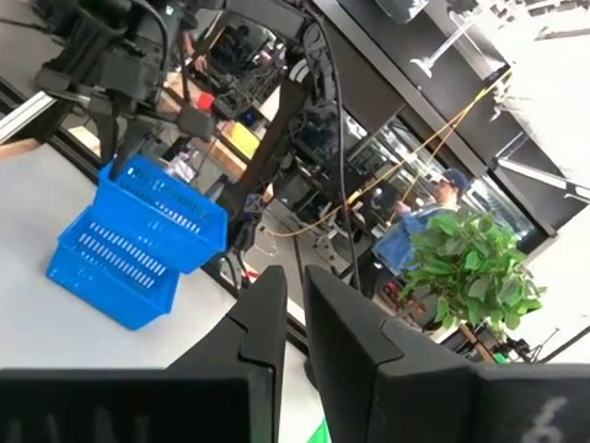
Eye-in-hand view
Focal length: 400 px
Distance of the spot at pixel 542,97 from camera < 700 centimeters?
yes
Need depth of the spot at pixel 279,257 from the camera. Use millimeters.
Around 3822 millimeters.
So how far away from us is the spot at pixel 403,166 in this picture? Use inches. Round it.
Maybe 178 inches.
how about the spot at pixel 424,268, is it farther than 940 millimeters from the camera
no
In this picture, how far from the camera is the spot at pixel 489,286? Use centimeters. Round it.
61 centimeters, roughly.
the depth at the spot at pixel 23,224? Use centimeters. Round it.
That's 47 centimeters.
